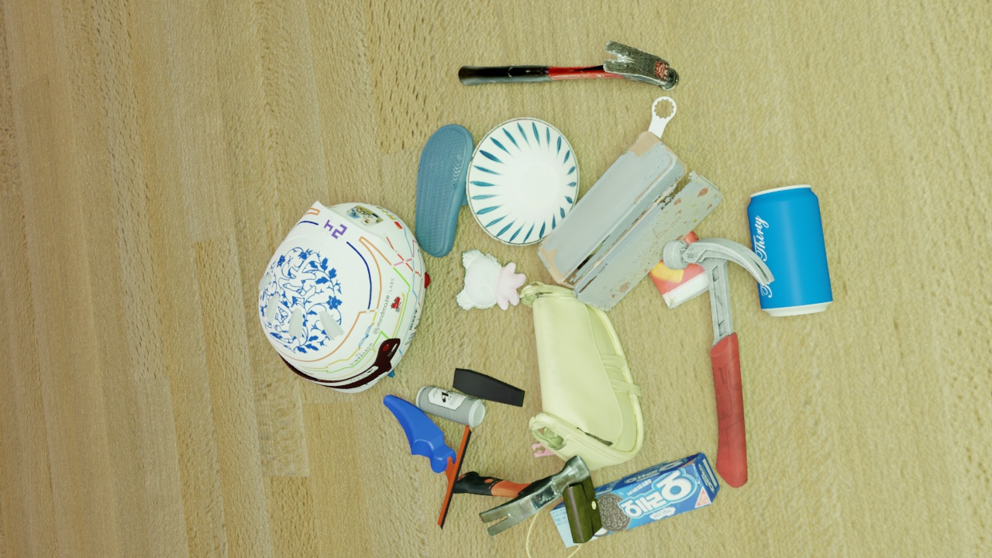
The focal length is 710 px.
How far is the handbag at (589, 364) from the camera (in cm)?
93.2
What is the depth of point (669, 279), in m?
0.910
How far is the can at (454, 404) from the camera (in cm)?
110.8
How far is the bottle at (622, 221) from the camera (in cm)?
96.5
